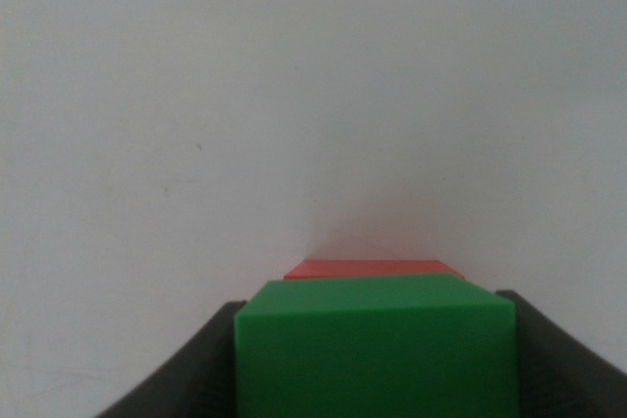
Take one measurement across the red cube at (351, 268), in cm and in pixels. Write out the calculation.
Physical span: about 5.8 cm
Opposite edges: (291, 269), (453, 268)
Span in pixels = sqrt((453 - 291)^2 + (269 - 268)^2) = 162 px
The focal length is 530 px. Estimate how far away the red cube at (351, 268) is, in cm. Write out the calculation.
Distance from the camera = focal length * physical span / span in pixels = 530 * 5.8 / 162 = 19.0 cm
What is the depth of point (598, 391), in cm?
7.7
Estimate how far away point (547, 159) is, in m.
0.191
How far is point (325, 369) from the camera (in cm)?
10.2
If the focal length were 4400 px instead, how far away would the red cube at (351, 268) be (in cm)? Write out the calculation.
Distance from the camera = focal length * physical span / span in pixels = 4400 * 5.8 / 162 = 157.5 cm
